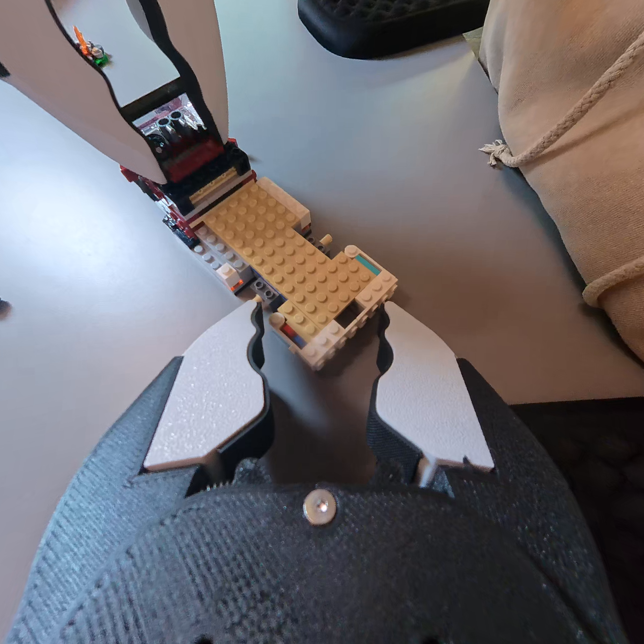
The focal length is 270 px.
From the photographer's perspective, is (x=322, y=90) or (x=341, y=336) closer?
(x=341, y=336)

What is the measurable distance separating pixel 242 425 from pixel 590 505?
0.14 metres

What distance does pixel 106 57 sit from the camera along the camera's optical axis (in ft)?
0.80

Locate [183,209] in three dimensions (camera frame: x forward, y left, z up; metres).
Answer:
(0.142, 0.073, 0.059)

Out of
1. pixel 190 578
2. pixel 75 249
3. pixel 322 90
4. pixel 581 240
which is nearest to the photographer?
pixel 190 578

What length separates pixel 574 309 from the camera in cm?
15.7

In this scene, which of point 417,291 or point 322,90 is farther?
point 322,90

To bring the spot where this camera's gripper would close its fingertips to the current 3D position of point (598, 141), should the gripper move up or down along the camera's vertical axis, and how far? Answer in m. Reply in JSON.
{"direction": "up", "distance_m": 0.079}

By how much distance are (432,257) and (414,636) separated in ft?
0.55

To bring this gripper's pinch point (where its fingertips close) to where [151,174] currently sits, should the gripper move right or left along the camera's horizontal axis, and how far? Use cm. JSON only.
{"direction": "left", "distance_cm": 8.1}

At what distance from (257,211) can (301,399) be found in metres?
0.11

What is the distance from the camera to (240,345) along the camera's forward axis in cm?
9.6

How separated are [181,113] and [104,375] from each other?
0.472 feet

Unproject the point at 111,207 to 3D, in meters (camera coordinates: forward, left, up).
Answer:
(0.185, 0.145, 0.078)

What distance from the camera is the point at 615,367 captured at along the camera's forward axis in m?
0.15

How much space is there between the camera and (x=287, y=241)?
5.89 inches

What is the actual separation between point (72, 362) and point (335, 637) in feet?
0.59

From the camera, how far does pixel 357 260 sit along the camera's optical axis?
0.14 meters

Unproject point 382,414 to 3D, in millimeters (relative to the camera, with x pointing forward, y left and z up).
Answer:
(72, -16, -25)

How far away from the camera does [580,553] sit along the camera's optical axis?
1.87 inches

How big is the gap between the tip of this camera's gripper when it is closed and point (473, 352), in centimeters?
8.8

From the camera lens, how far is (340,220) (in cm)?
18.1

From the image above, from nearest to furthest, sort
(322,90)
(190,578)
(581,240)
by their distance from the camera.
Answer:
(190,578) < (581,240) < (322,90)

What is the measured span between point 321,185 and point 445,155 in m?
0.10

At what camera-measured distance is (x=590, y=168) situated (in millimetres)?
135

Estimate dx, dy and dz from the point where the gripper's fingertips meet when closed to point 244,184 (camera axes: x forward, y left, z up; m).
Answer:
(0.017, 0.046, 0.073)

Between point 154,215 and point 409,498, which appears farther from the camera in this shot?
point 154,215
